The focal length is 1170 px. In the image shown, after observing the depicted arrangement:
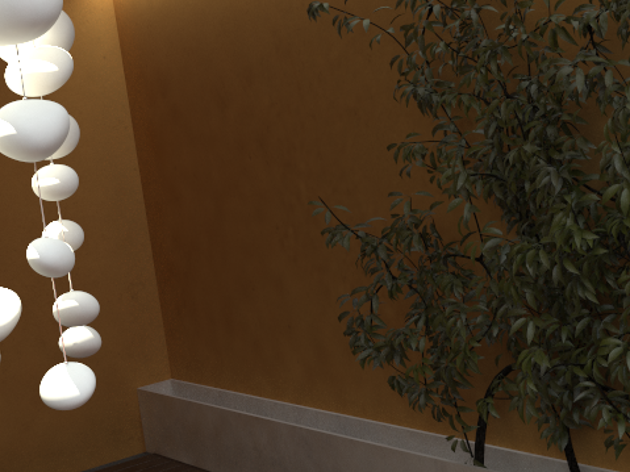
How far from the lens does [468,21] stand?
4701mm

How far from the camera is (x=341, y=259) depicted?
225 inches

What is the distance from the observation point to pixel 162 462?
7.00 metres

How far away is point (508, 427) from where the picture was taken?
16.3 feet

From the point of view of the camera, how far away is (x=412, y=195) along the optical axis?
204 inches

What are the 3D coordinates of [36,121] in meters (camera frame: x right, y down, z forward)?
(-0.40, -0.16, 1.64)

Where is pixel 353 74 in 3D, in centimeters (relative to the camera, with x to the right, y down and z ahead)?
(18, -75, 537)

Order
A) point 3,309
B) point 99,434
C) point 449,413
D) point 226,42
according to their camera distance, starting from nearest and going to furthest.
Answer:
point 3,309 → point 449,413 → point 226,42 → point 99,434

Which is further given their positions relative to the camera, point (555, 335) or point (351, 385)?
point (351, 385)

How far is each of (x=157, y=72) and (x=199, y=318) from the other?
1495mm

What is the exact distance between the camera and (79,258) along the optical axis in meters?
7.08

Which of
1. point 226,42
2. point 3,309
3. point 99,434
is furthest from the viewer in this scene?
point 99,434

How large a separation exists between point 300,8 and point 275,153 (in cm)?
80

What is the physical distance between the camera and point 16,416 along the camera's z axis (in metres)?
6.85

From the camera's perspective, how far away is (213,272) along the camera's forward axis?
6.76 meters

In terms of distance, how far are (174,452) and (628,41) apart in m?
4.01

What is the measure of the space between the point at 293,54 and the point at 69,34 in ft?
12.3

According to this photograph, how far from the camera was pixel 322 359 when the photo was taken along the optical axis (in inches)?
236

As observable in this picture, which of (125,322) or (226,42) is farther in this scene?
(125,322)

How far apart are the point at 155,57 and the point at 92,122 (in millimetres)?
618

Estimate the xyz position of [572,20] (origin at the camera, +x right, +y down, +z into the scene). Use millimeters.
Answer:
(848, -713, 3872)

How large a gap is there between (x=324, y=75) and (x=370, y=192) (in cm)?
61

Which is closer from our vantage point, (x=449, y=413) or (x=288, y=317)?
(x=449, y=413)
